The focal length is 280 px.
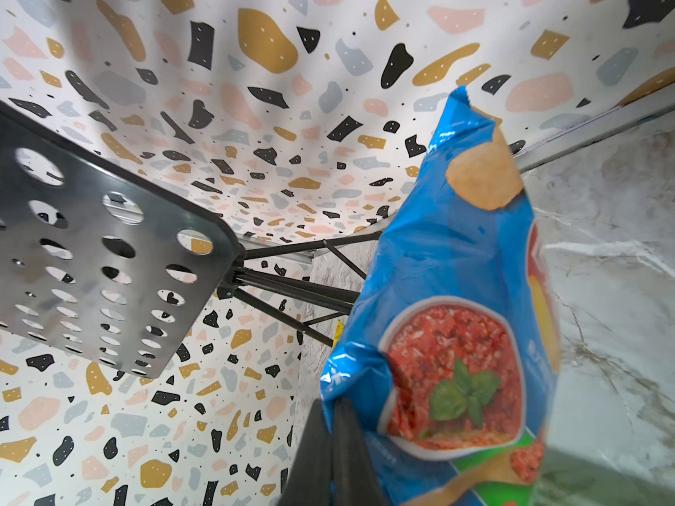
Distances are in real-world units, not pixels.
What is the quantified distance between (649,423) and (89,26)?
0.62 m

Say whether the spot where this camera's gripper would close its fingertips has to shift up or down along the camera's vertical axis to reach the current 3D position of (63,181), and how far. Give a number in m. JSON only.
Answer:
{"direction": "up", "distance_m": 0.088}

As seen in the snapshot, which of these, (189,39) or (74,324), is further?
(74,324)

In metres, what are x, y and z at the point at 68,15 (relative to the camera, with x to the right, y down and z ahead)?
(-0.270, -0.222, 0.277)

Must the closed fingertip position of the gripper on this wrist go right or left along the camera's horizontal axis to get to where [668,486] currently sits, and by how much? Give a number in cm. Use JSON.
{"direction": "right", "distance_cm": 25.1}

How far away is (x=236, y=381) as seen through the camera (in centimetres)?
76.4

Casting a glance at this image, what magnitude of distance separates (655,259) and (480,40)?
238 mm

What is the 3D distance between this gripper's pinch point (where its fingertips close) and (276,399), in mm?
806

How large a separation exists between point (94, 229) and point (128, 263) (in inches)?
1.30

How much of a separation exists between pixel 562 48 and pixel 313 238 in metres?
0.61

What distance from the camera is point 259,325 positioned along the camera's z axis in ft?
2.69

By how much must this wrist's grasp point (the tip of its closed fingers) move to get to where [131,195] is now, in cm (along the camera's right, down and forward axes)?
(-11.8, -8.1, 6.6)

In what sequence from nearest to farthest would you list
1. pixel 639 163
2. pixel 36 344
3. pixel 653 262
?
1. pixel 653 262
2. pixel 639 163
3. pixel 36 344

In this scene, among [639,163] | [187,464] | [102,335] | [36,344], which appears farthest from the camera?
[187,464]

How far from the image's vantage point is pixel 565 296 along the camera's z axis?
30.0cm

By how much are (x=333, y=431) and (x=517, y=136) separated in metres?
0.42

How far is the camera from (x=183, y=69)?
0.32 meters

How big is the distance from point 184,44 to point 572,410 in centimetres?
52.0

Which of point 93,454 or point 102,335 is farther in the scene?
point 93,454

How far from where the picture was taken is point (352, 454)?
2.69 inches

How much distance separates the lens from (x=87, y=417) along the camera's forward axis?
0.61 m

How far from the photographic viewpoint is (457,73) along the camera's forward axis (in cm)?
29.8

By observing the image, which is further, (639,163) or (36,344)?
(36,344)

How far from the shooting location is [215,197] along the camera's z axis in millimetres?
610

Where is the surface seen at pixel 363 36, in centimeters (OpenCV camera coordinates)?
(2.5, -19.4, 27.1)

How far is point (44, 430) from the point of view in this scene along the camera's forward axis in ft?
1.88

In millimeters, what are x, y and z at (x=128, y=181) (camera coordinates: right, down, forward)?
(-116, -37, 155)
